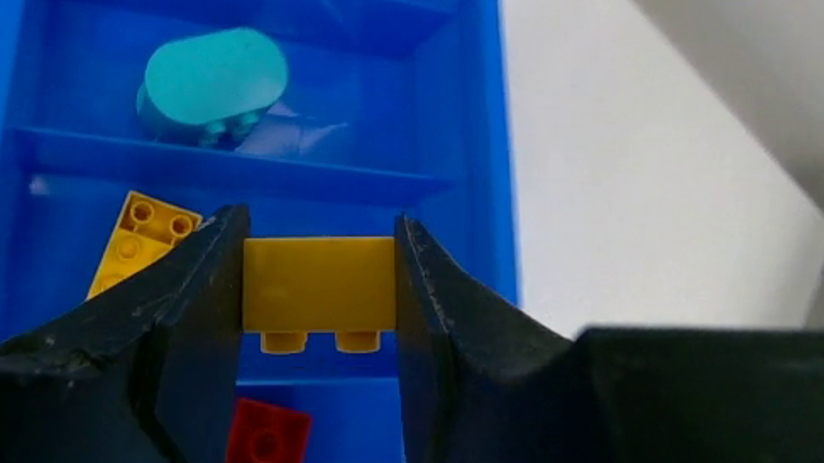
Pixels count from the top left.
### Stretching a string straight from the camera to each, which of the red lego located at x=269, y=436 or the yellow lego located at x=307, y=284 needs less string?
The yellow lego

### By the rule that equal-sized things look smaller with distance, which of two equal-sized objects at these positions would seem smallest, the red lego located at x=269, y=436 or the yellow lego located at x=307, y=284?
The red lego

